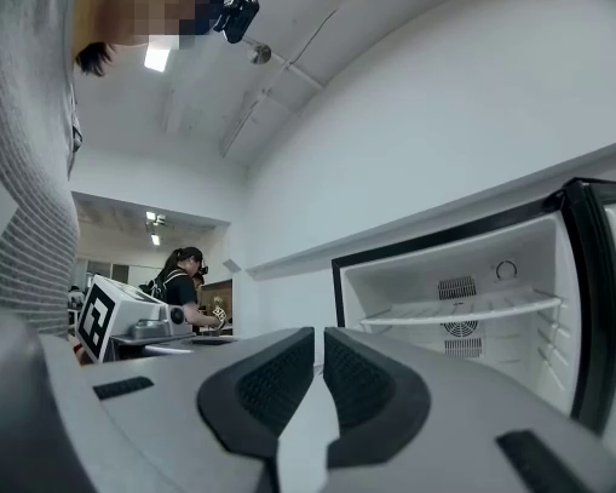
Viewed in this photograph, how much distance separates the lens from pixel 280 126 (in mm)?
2421

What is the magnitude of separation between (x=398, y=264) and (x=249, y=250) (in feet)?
7.772

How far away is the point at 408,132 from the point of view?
89.6 centimetres

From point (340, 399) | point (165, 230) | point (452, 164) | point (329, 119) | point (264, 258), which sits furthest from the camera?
point (165, 230)

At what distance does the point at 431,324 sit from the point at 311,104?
234.8 centimetres

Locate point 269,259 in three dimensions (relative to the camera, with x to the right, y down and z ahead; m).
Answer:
(-0.438, 0.151, 2.031)

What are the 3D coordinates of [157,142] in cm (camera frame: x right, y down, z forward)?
(-251.8, -171.4, 228.1)

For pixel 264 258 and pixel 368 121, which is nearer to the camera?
pixel 368 121

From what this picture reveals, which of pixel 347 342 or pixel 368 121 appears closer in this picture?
pixel 347 342

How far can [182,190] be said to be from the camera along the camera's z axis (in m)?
2.441

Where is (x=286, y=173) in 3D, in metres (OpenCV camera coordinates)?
(-0.253, -0.835, 1.996)

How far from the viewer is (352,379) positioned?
8.1cm

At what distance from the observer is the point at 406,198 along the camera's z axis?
912 mm

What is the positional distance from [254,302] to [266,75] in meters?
2.954

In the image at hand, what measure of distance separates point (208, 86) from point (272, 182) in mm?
1679

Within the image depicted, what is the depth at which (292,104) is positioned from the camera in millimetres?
2009

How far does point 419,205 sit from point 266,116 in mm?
2435

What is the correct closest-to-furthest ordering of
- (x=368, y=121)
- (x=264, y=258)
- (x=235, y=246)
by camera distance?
(x=368, y=121)
(x=264, y=258)
(x=235, y=246)

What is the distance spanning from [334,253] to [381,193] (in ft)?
2.003

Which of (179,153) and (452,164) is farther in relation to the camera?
(179,153)

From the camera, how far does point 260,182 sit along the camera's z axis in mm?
2543

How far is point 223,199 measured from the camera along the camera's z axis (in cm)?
283.1

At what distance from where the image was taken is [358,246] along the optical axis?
1275 mm
